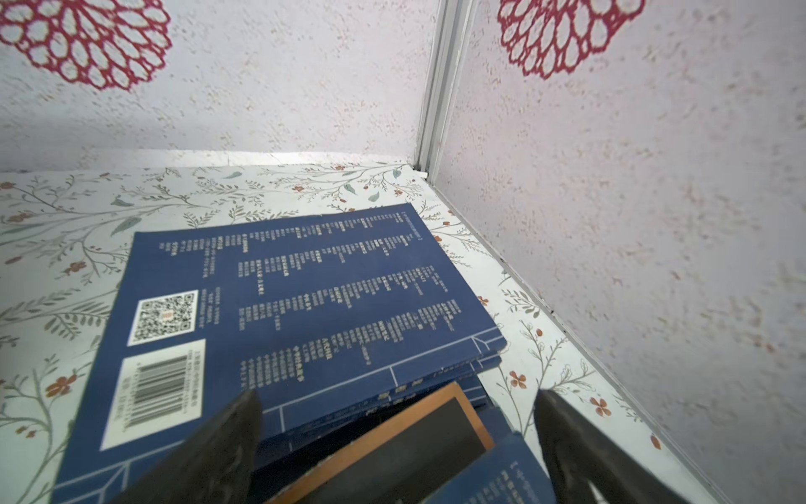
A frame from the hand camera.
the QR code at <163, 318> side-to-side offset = left: 125 mm
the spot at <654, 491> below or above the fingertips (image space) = below
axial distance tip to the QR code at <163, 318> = 53 mm
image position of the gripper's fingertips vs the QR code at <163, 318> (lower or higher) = lower
